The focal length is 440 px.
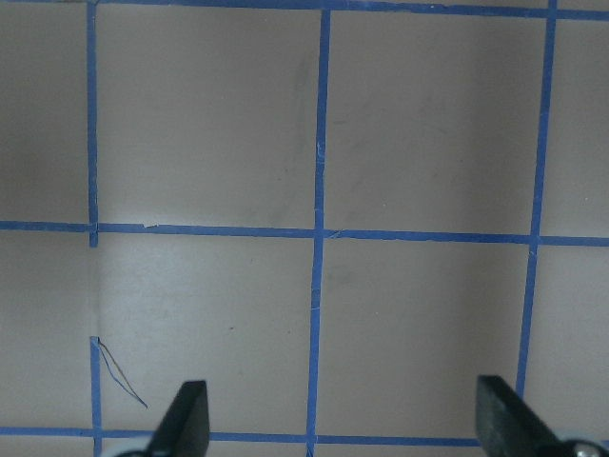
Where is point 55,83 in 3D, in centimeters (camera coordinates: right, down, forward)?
(-26.4, -15.3, 46.5)

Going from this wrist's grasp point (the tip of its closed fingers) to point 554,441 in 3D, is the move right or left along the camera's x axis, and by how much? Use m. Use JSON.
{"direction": "right", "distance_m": 0.050}

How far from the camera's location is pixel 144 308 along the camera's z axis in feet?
1.621

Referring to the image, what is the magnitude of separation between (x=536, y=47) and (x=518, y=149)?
10.8cm

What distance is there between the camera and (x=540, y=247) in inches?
19.28

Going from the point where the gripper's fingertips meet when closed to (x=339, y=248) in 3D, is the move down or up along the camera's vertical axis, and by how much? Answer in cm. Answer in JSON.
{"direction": "up", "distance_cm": 3.5}

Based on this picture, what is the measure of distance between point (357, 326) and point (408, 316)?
0.059 metres

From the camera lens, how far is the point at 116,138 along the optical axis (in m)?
0.472

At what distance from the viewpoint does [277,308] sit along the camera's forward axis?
19.50 inches

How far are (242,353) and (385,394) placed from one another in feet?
0.562

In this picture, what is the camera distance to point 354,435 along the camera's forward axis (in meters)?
0.514

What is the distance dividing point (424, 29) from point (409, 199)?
0.178 m

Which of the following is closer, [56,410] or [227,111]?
[227,111]

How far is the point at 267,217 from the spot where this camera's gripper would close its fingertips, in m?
0.335

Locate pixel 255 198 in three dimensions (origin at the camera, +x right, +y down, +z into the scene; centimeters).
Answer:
(-5.5, -3.3, 48.1)

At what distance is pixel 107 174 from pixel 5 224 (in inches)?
4.99

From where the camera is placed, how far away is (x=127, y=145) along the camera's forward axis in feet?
1.551

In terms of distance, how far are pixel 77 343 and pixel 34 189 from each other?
0.176 m

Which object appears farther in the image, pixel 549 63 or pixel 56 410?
pixel 56 410

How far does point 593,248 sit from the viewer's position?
1.610ft

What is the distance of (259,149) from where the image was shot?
1.557ft

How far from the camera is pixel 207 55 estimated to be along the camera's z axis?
0.463 metres

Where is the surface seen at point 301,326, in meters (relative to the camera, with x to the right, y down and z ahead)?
(-0.006, 0.110, 0.498)

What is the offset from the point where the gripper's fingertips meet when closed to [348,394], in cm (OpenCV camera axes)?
(3.7, 13.3, 34.8)
